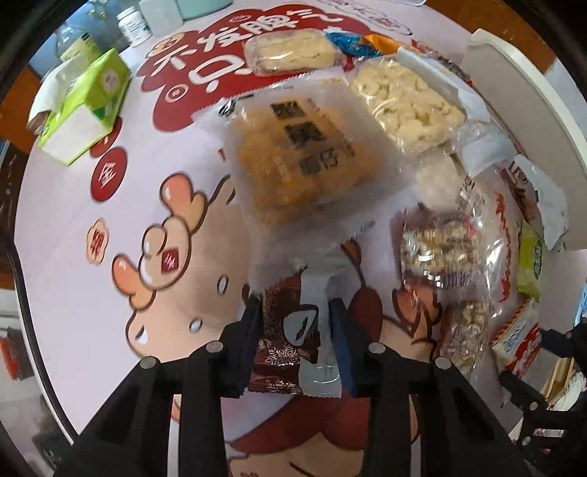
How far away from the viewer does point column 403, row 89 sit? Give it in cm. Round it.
About 11 cm from the camera.
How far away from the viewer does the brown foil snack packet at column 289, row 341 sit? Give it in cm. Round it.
About 11 cm from the camera.
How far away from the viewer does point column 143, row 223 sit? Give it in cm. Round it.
About 14 cm from the camera.
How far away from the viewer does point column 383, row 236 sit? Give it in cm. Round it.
About 13 cm from the camera.
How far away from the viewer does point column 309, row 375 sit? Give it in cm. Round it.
About 11 cm from the camera.
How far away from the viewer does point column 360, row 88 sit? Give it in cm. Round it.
About 12 cm from the camera.
